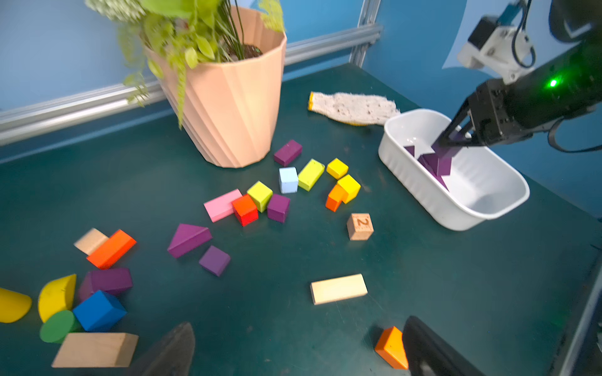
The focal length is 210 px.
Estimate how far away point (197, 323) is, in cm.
26.0
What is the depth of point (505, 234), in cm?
37.7
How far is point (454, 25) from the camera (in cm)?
48.6
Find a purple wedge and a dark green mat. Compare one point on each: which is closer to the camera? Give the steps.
Purple wedge: at (189, 239), depth ≈ 29.1 cm
Dark green mat: at (423, 260), depth ≈ 33.3 cm
Comparison: 29.1 < 33.3
Closer: purple wedge
